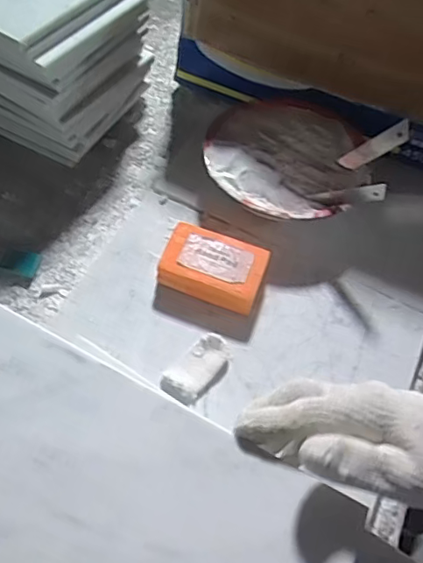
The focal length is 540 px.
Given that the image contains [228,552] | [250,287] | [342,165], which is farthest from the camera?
[342,165]

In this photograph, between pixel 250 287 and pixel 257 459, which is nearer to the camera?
pixel 257 459

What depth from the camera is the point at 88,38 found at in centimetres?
49.4

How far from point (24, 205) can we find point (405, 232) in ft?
1.328

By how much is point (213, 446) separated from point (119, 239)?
264 millimetres

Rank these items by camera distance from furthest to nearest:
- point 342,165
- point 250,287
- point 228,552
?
point 342,165 > point 250,287 > point 228,552

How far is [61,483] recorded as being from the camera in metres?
0.320

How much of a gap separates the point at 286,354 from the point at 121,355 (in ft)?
0.483

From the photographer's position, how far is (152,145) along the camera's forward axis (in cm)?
62.2

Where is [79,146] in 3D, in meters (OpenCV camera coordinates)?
(-0.147, -0.150, 0.572)

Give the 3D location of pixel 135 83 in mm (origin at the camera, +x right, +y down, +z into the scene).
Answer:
(-89, -230, 601)

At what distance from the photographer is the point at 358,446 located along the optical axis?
32.5cm

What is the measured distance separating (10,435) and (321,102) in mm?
463

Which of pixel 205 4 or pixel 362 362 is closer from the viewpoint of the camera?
pixel 362 362

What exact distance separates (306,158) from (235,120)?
9.0 cm

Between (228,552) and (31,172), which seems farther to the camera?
(31,172)

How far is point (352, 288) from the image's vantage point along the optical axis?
0.528 metres

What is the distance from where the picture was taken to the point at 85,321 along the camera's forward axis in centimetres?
48.7

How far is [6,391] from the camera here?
1.136 feet

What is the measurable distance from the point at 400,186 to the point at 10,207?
1.400ft

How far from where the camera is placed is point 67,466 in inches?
12.79

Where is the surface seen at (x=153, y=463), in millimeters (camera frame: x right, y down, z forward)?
(-36, 110, 333)

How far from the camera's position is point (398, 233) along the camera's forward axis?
0.578 m
